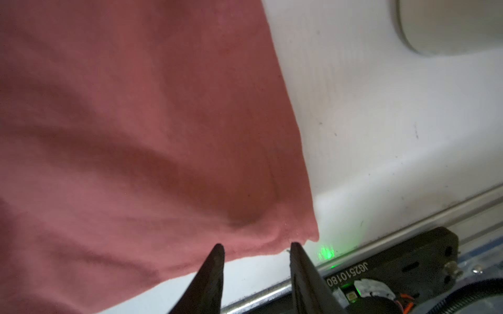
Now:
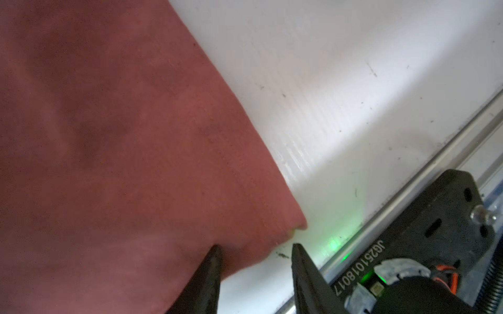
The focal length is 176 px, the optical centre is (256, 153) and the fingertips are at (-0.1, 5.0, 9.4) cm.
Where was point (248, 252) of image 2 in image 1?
[268, 245]
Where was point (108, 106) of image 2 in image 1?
[197, 110]
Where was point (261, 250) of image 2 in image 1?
[277, 246]
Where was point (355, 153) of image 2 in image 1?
[373, 194]
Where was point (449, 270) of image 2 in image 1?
[408, 299]
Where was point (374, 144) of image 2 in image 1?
[392, 191]
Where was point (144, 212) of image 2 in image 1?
[204, 199]
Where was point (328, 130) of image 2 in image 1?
[360, 171]
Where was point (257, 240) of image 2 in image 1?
[277, 238]
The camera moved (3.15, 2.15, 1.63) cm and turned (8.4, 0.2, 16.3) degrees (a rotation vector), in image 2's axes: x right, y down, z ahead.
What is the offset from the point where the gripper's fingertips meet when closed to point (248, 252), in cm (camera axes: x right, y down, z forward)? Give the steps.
Same point in image 1: (268, 245)
Lens distortion: small
With the camera's turn undone = (268, 245) rotated by (-8.4, -0.2, -16.3) degrees = (300, 272)
Disparity in x = 300 − 248 = 52 px
Pixels from centre = 300 − 256 = 44 px
Depth = (focal length × move right − pixels from centre × move ahead) ÷ disparity = (176 × 3.15 − 44 × 1.63) ÷ 52 = (554.4 − 71.72) ÷ 52 = 482.68 ÷ 52 = 9.3 cm
Right of the camera ≈ -0.4 cm
Down from the camera ≈ 4.9 cm
From the fingertips = (right, down, depth) − fingertips = (-0.4, 4.9, 9.3) − (-0.1, 5.0, 9.4) = (-0.3, -0.1, -0.1) cm
If I closed now, would that point be between the fingertips? yes
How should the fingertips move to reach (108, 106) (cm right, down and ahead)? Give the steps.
Same point in image 1: (197, 110)
Lens distortion: small
With the camera's turn undone = (197, 110) rotated by (-8.4, -0.2, -16.3) degrees = (191, 154)
Disparity in x = 191 − 108 = 83 px
Pixels from centre = 191 − 256 = -65 px
Depth = (focal length × move right − pixels from centre × move ahead) ÷ disparity = (176 × 3.15 − (-65) × 1.63) ÷ 83 = (554.4 − (-105.95)) ÷ 83 = 660.35 ÷ 83 = 8.0 cm
Right of the camera = (x − centre x) × depth ÷ focal length = (108 − 256) × 8.0 ÷ 176 = -6.7 cm
Down from the camera = (y − centre y) × depth ÷ focal length = (106 − 153) × 8.0 ÷ 176 = -2.1 cm
From the fingertips = (right, down, depth) − fingertips = (-6.7, -2.1, 8.0) − (-0.1, 5.0, 9.4) = (-6.6, -7.1, -1.4) cm
If I closed now, would that point be between the fingertips? no
